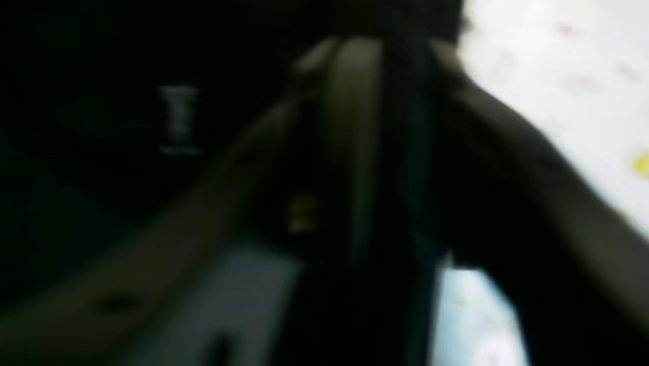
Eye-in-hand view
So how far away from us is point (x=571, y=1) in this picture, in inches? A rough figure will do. Approximately 7 in.
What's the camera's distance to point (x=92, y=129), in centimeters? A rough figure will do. Approximately 21 cm.
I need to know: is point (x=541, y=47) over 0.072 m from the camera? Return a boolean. True
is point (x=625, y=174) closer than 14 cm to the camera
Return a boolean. False
